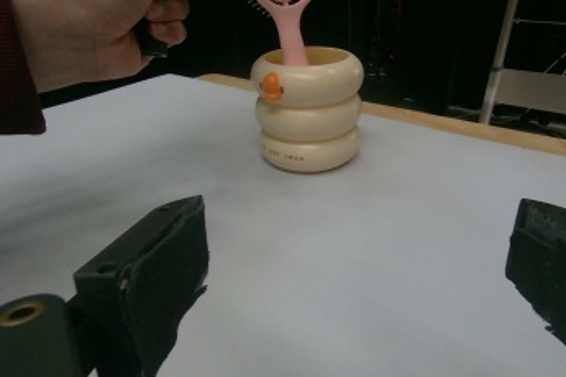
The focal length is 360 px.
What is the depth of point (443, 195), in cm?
30.7
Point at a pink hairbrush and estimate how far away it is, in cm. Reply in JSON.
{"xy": [289, 36], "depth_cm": 30.4}
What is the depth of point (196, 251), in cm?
8.5
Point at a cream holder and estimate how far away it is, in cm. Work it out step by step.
Pixel: (307, 102)
Edge pixels: (256, 109), (360, 109)
Apparent size = 360 - 256 = 104 px
Real size ≈ 9.4 cm
Distance from the camera = focal length · real size / apparent size = 360 · 9.4 / 104 = 32.5 cm
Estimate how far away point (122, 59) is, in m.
0.239
